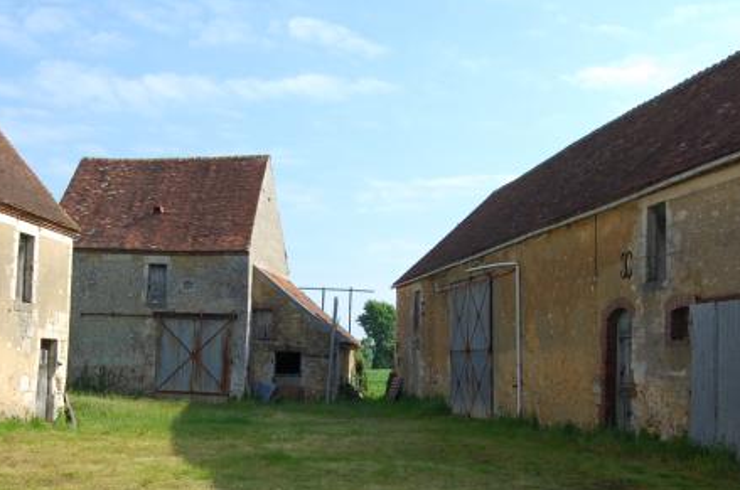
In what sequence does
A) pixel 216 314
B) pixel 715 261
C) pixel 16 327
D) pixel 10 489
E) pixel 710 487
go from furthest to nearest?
pixel 216 314, pixel 16 327, pixel 715 261, pixel 710 487, pixel 10 489

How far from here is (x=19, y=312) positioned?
51.7ft

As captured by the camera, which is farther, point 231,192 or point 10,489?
point 231,192

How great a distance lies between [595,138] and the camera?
20.5 m

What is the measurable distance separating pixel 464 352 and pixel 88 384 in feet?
34.8

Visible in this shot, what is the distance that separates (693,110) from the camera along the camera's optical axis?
15.7 m

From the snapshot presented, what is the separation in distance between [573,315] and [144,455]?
8.04 metres

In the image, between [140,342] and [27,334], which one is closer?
[27,334]

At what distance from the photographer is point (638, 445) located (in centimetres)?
1318

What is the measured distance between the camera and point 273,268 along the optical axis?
91.3ft

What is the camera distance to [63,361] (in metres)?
17.3

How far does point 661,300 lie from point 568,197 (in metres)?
4.16

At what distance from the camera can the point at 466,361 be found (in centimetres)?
2135

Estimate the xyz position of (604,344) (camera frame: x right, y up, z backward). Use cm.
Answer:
(378, -164, -1503)

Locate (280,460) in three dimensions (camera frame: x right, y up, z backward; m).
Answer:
(-1.19, -2.87, -11.71)

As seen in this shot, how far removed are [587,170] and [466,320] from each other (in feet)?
16.8

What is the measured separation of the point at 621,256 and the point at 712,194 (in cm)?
232

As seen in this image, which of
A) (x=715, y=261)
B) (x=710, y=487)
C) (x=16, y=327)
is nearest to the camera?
(x=710, y=487)

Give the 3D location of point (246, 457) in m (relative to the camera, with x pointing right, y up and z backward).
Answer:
(-1.68, -2.90, -11.98)

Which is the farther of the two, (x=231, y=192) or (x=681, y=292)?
(x=231, y=192)

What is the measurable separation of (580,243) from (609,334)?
74.0 inches

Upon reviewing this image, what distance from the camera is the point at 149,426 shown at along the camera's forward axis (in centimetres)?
1560

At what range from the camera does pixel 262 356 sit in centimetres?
2517
